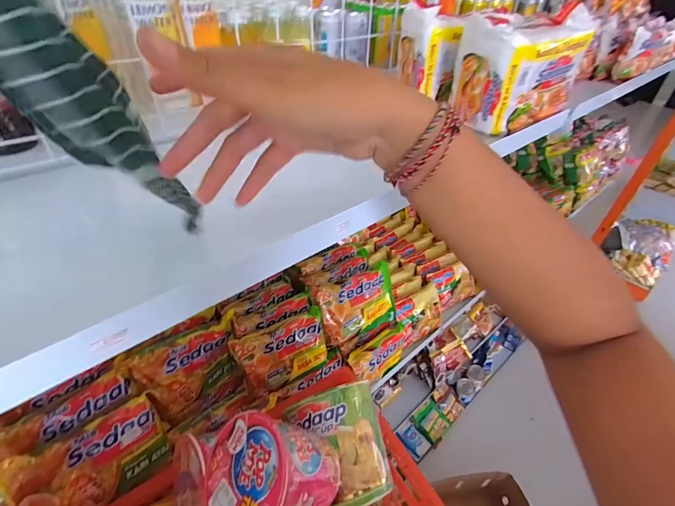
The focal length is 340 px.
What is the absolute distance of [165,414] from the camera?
0.466m

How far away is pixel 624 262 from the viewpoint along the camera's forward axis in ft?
6.385

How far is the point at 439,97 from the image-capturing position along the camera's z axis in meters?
0.556

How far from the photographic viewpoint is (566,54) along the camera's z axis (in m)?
0.468

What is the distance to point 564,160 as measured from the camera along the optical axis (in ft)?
3.422

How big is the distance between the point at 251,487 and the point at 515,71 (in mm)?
534

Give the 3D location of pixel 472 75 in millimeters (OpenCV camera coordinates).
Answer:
(187, -244, 479)

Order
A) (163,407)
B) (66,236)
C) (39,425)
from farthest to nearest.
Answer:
1. (66,236)
2. (163,407)
3. (39,425)

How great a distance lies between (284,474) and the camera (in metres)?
0.255

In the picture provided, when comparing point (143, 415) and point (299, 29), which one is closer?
point (143, 415)

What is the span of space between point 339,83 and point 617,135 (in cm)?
132.8

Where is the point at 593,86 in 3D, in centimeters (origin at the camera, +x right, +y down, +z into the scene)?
(58.7, -38.0, 79.3)

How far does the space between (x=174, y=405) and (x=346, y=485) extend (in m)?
0.270

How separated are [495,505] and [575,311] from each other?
1264mm

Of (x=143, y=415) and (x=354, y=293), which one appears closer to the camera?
(x=143, y=415)

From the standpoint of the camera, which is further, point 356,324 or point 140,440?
point 356,324

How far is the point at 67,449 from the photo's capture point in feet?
1.216

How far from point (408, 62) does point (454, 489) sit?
131.8 centimetres

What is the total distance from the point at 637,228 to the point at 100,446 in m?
2.726

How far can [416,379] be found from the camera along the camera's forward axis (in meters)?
1.026

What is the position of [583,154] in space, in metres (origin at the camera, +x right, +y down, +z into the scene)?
(0.719, -0.287, 1.009)

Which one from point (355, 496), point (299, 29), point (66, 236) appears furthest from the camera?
point (299, 29)

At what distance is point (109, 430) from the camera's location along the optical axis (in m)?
0.393
